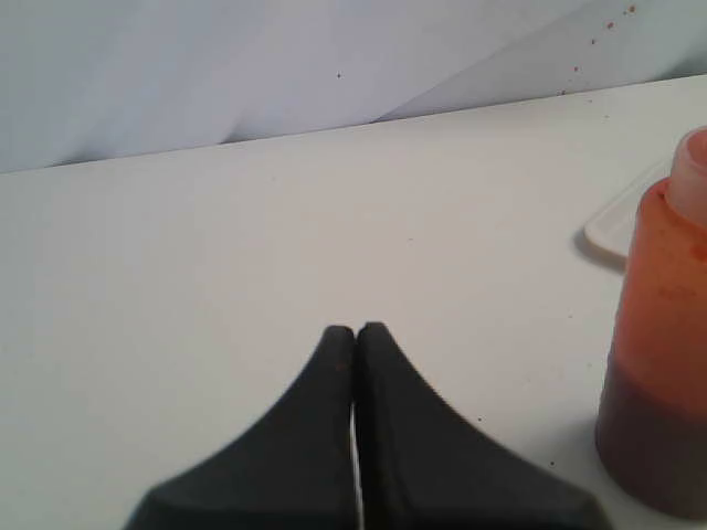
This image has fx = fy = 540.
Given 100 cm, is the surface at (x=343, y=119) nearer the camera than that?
Yes
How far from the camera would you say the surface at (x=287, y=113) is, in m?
Close to 0.680 m.
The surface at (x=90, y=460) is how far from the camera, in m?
Maybe 0.323 m.
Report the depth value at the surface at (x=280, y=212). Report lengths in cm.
I'd estimate 53.7 cm.
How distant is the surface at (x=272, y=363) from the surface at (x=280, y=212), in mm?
Around 203 mm, point to point.
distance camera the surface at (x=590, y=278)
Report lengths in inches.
I'd estimate 15.7 in.
